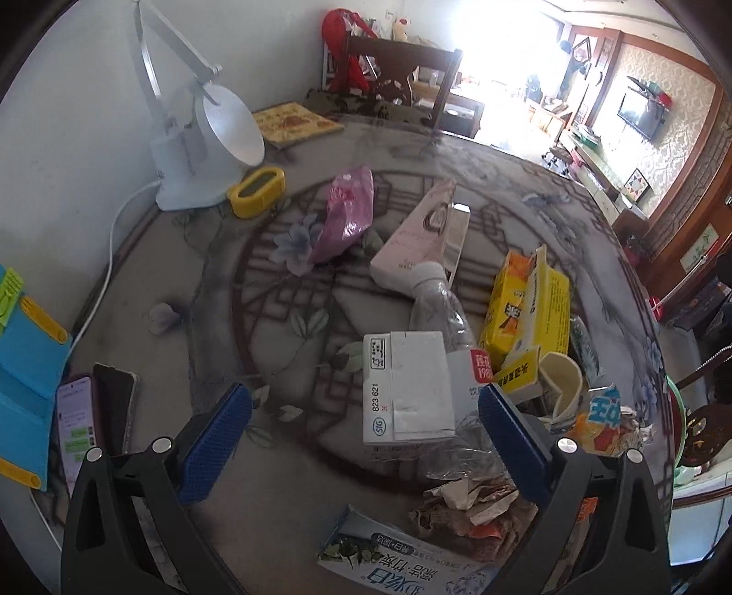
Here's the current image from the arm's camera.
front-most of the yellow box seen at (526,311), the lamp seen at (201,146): the yellow box
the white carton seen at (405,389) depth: 11.3 centimeters
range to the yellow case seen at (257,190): 31.0 centimeters
